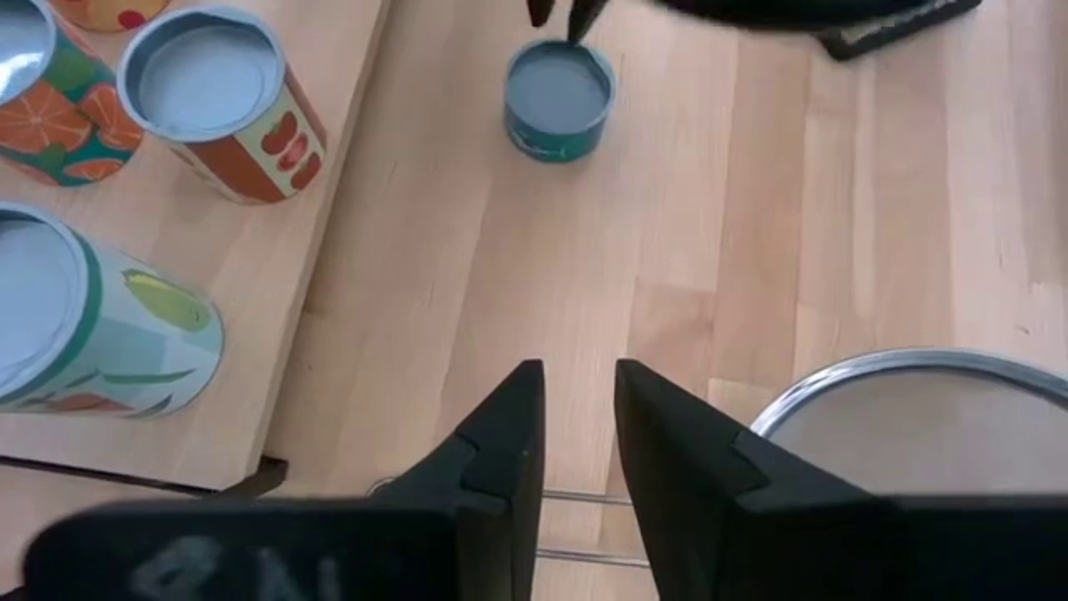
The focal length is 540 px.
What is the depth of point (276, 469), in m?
0.260
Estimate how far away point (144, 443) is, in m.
0.228
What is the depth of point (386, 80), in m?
0.333
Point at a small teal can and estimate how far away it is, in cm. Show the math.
Location: (561, 77)
Opposite edges: (505, 91), (610, 112)
Span in pixels = √((610 - 505)² + (112 - 91)²) = 107 px
True span ≈ 6.0 cm
Depth = focal length · true span / span in pixels = 540 · 6.0 / 107 = 30.3 cm
